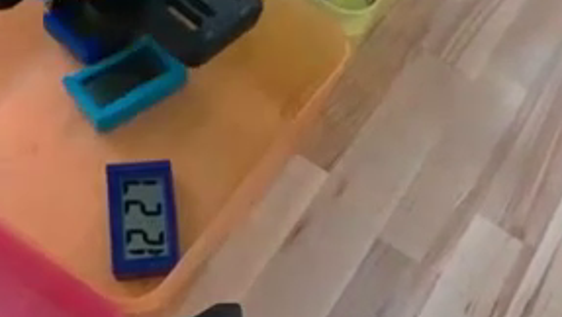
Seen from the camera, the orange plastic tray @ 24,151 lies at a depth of 37.6 centimeters.
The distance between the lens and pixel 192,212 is 36.6 centimeters.
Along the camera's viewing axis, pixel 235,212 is 36.9 centimeters out.
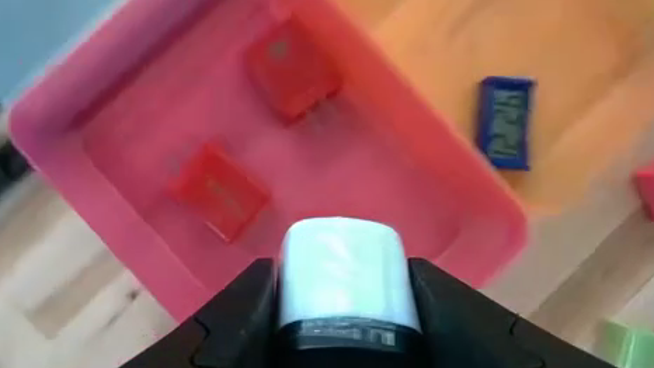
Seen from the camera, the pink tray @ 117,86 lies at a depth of 30.1 centimeters.
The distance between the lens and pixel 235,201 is 28.3 centimeters.
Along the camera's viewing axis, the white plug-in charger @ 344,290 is 8.6 centimeters out.
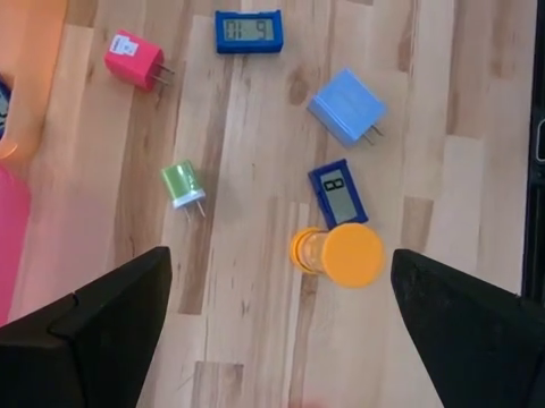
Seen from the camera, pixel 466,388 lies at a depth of 7.9 centimeters.
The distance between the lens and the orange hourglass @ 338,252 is 25.1 centimeters.
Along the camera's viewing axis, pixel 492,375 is 7.2 centimeters out.
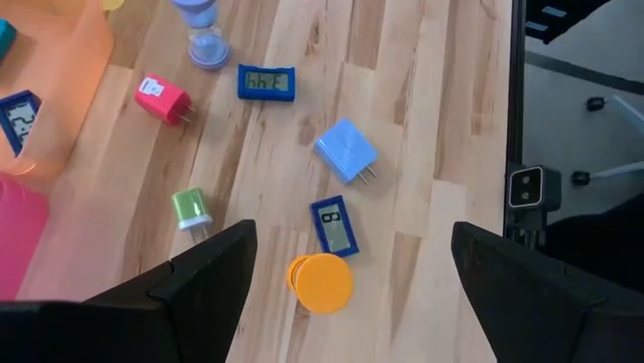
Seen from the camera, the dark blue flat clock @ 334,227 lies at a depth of 33.9 centimeters.
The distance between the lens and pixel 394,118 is 39.0 centimeters.
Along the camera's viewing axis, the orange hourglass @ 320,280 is 24.2 centimeters out.
